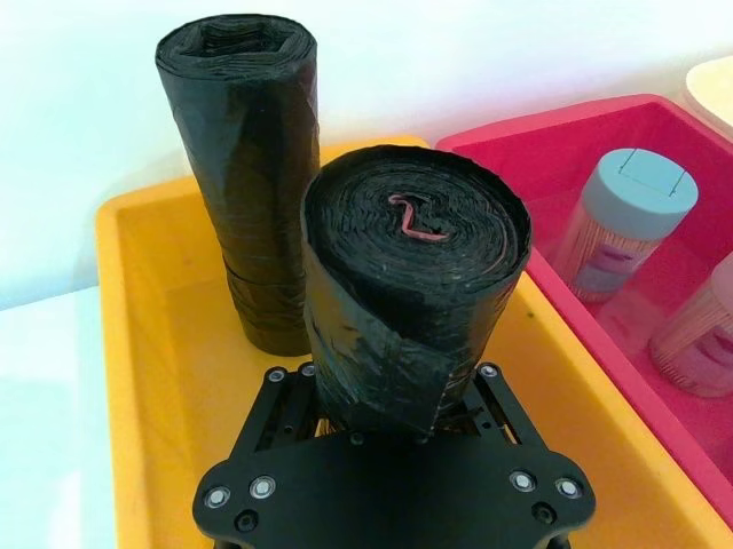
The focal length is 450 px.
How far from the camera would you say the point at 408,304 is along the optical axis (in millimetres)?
85

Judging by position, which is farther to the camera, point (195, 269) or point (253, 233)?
point (195, 269)

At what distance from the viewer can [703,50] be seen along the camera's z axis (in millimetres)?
358

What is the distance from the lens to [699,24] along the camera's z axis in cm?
33.4

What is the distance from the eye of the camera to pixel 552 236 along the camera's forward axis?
31.0 cm

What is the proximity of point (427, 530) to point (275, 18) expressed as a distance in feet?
0.488

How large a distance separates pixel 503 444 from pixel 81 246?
25.9 cm

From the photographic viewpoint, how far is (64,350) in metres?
0.248

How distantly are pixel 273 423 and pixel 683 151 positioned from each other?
312mm

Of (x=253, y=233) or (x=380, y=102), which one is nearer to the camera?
(x=253, y=233)

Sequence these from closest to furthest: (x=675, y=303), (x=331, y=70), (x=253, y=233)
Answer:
(x=253, y=233) → (x=331, y=70) → (x=675, y=303)

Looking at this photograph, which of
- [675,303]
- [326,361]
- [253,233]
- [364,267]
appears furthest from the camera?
[675,303]

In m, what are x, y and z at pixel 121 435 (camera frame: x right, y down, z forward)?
(-0.083, 0.055, 0.153)

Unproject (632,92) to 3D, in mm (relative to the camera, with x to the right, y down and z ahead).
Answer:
(214, -148, 358)

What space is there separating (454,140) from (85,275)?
239mm

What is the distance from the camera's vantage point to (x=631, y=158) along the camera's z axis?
0.773 ft

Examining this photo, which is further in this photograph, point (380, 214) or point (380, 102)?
point (380, 102)

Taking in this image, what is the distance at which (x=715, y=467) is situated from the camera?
0.155 metres

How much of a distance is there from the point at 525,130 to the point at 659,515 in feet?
0.677

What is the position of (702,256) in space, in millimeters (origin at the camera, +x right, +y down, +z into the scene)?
(229, -13, 303)

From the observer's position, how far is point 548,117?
11.12 inches

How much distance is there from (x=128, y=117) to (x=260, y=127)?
12.0cm

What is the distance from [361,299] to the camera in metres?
0.087
